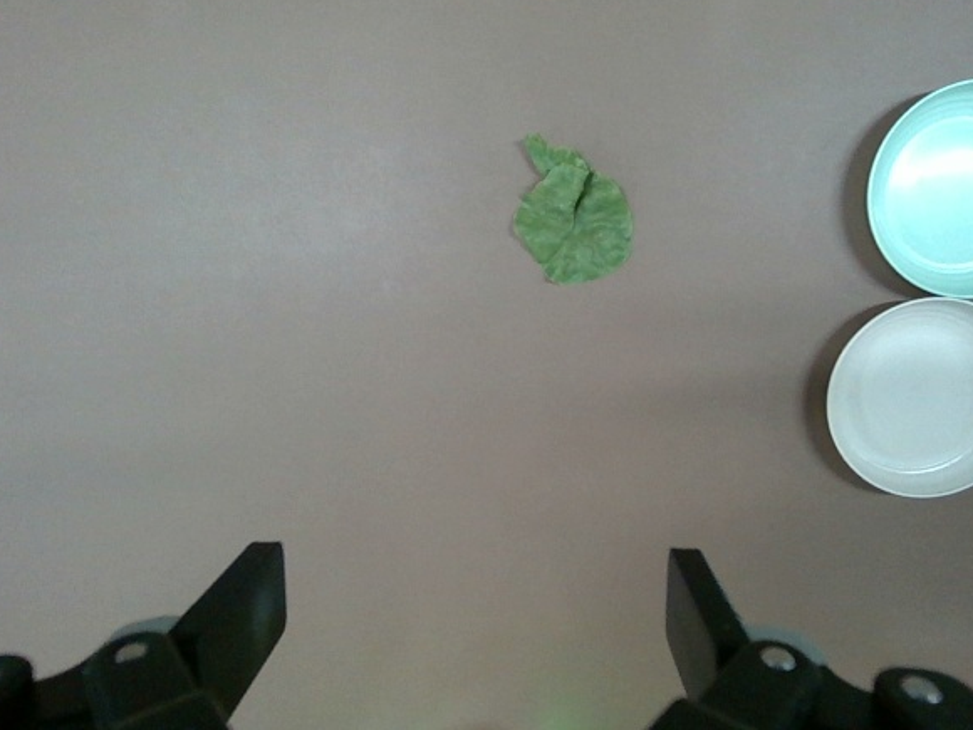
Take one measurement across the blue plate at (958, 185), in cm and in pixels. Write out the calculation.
Physical size: about 19.4 cm
Edge pixels: (958, 83), (958, 296)
Size in the image = 296 - 83 = 213 px
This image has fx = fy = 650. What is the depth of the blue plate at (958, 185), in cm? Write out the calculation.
Depth = focal length * physical size / size in the image = 650 * 19.4 / 213 = 59.2 cm
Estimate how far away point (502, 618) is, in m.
0.69
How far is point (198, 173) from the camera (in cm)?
62.8
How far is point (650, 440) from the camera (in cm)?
65.7
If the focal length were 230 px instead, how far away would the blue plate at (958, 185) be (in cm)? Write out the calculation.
Depth = focal length * physical size / size in the image = 230 * 19.4 / 213 = 20.9 cm
